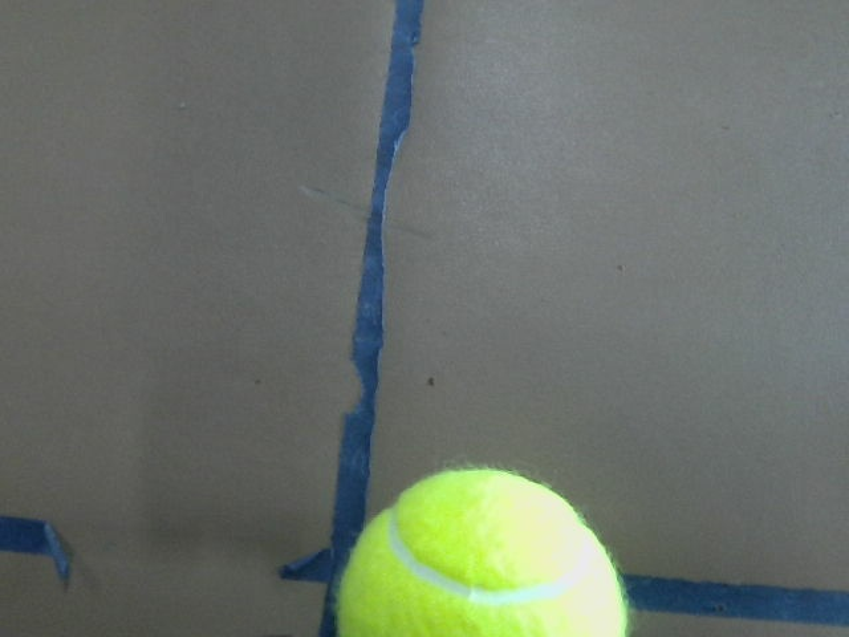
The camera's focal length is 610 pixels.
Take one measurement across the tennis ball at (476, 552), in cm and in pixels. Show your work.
Physical span ~ 6.0 cm
Edges: (352, 552), (605, 552)
Apparent span = 605 - 352 = 253 px
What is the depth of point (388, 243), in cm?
20.9
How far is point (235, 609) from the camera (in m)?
0.185
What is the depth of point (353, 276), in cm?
20.7
